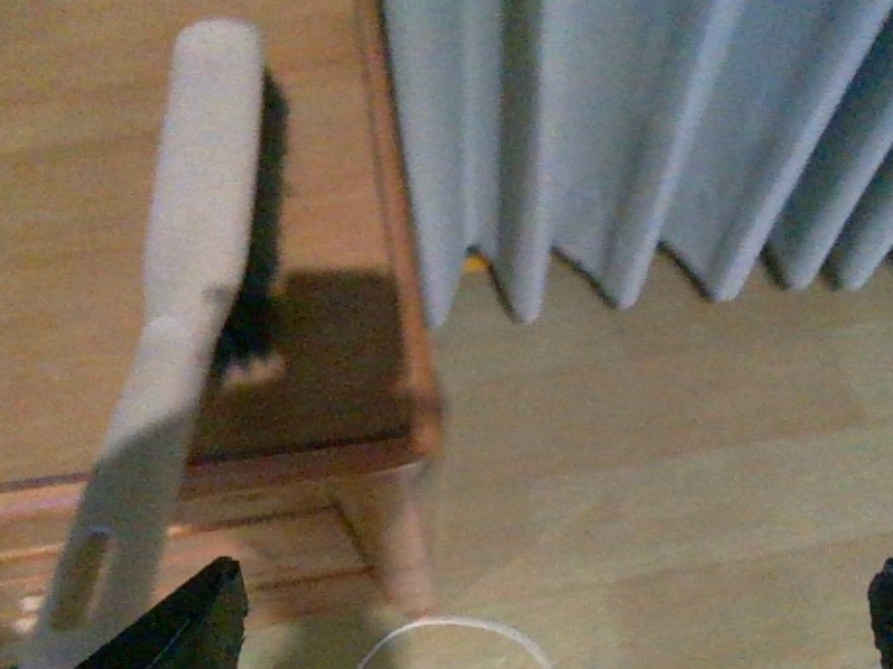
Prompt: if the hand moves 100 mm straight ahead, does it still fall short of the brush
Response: Yes.

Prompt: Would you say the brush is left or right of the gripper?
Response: Left.

